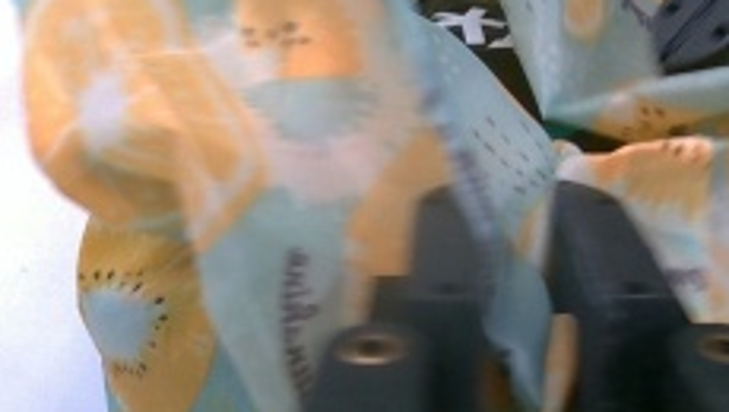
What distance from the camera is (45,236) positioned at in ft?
0.724

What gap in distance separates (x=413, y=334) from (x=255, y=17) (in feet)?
0.193

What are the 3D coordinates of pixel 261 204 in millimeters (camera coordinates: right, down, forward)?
(-13, 0, 92)

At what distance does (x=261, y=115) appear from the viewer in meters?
0.097

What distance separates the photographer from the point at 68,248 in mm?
217

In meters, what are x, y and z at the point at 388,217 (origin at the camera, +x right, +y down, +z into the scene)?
(0.004, 0.001, 0.094)

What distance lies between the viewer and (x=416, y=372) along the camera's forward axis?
0.066 metres

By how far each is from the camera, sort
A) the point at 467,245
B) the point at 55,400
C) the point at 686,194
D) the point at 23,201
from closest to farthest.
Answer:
the point at 467,245
the point at 686,194
the point at 55,400
the point at 23,201

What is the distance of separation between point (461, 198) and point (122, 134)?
1.78 inches

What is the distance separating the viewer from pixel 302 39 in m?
0.102

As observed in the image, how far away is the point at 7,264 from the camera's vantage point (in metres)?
0.214

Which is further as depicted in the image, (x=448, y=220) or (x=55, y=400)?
(x=55, y=400)

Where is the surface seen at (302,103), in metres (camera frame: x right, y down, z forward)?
(-0.008, -0.015, 0.099)

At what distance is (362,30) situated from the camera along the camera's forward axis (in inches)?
3.87

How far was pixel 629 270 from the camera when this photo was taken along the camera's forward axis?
7.6 centimetres

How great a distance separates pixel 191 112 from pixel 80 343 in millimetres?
125

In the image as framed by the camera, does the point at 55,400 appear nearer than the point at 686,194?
No

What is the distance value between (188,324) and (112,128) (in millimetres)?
29

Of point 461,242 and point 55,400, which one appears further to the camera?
point 55,400

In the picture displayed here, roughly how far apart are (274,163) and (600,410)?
5.2cm

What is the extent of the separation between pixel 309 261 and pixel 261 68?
3.0 centimetres

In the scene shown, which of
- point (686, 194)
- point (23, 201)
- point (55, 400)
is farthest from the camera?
point (23, 201)

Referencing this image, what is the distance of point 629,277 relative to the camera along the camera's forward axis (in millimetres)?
75
